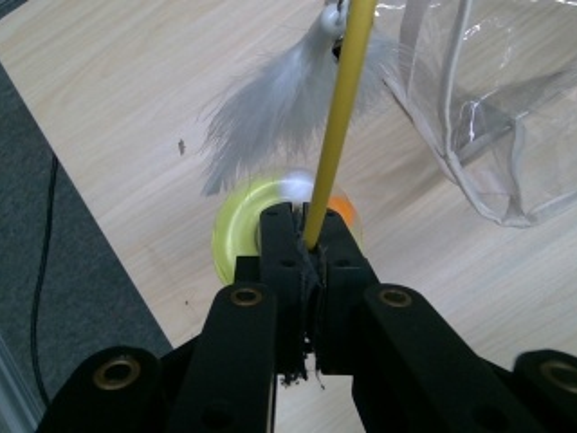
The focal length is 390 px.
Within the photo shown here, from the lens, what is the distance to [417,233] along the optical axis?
0.379 meters

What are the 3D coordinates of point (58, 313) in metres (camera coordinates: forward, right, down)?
(0.983, -0.605, 0.254)

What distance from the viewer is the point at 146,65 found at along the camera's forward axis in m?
0.381

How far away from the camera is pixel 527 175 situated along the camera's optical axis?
0.383 metres

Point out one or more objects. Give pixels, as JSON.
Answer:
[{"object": "thin yellow wand", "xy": [339, 116]}]

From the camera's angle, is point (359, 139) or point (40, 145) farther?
point (40, 145)

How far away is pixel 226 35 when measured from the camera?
1.261ft

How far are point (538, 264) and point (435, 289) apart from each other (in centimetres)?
9.9

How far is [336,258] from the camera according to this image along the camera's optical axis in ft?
0.296

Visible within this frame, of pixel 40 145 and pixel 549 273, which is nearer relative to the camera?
pixel 549 273

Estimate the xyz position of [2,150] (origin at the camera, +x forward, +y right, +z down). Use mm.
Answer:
(996, -773, -178)

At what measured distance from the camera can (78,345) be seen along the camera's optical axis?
3.225ft

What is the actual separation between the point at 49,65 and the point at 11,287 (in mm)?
849

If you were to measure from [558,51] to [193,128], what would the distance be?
359mm

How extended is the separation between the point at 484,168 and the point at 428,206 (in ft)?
0.214

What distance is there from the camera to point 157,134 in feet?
1.242

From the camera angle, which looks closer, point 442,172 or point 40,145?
point 442,172

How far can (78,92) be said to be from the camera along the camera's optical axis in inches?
14.91
